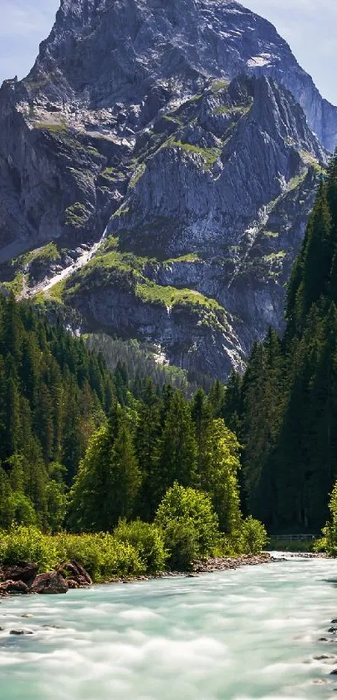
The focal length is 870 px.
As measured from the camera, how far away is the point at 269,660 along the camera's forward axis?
27094mm

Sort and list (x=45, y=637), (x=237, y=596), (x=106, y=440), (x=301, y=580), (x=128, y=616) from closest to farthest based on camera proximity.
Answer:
(x=45, y=637)
(x=128, y=616)
(x=237, y=596)
(x=301, y=580)
(x=106, y=440)

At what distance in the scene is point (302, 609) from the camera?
38.8 meters

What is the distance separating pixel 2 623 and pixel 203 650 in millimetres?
8883

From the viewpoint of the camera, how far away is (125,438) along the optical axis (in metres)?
76.5

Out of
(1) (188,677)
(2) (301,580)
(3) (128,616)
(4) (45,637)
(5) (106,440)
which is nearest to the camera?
(1) (188,677)

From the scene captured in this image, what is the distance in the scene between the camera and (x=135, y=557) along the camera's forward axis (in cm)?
5706

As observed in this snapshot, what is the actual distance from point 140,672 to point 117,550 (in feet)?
99.9

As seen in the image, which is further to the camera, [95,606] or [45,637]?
[95,606]

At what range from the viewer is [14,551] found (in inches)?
1961

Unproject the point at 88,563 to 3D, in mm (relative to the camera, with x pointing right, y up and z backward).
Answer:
(-4993, -13288, -53875)

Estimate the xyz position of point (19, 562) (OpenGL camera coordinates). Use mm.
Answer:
(-8538, -12207, -49688)

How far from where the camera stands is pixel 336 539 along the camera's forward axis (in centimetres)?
5681

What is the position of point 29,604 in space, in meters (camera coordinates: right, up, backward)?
(-6.39, -11.72, -39.88)

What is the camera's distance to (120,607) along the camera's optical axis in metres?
38.9

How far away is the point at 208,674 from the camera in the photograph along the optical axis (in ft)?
82.9

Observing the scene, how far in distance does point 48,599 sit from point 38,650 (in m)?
14.6

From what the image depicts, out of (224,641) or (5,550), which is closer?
(224,641)

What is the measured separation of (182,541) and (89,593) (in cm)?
1916

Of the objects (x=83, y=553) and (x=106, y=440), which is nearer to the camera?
(x=83, y=553)

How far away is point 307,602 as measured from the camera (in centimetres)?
4112

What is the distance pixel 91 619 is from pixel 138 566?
2200cm

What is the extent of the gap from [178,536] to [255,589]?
16.0 metres
